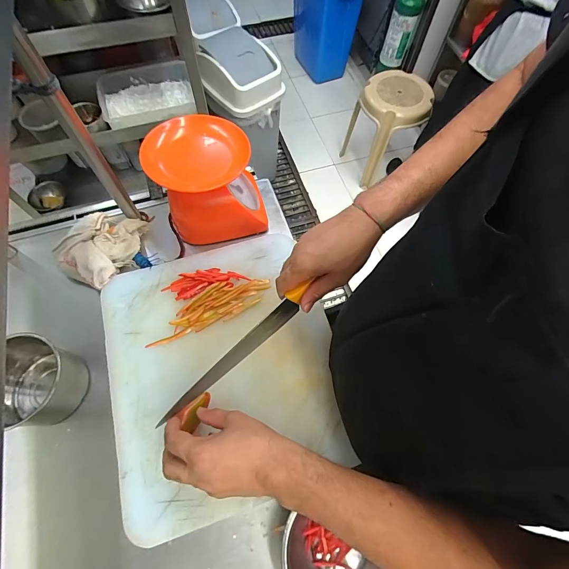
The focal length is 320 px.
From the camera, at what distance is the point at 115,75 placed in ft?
3.845

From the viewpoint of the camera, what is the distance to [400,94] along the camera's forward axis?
142.0cm

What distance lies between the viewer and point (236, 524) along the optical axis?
16.75 inches

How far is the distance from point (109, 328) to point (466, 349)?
0.497 m

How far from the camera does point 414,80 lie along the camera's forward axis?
1470 millimetres

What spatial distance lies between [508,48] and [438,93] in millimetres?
847

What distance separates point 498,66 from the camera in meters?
0.983

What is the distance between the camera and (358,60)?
1855 millimetres

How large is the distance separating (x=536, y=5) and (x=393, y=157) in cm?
102.7

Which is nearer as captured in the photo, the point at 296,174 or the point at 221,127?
the point at 221,127

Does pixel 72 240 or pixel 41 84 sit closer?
pixel 41 84

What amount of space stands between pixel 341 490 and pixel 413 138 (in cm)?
195.9

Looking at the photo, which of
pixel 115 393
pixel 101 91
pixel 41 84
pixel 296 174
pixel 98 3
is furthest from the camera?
pixel 296 174

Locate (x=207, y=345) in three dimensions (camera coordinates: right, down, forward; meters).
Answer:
(-0.123, 0.097, 0.508)

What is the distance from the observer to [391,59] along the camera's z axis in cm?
167.1

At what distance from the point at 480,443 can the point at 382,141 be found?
1.546m

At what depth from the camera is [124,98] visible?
1171 millimetres

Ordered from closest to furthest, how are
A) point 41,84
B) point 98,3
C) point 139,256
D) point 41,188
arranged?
point 41,84, point 139,256, point 98,3, point 41,188

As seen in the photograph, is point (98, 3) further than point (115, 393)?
Yes

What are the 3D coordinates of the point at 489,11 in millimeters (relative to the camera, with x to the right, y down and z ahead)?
(930, -1239, 1441)

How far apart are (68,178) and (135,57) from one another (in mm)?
564

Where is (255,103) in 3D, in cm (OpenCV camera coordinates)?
(-11.2, -70.6, 123.7)

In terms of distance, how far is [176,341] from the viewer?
0.500 meters
